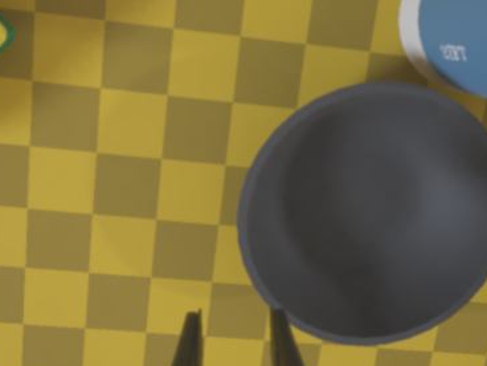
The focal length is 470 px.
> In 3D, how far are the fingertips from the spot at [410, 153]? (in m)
0.094 meters
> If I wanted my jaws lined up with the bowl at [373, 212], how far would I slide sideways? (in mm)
Right: 52 millimeters
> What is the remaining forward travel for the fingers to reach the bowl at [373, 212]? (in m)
0.067 meters
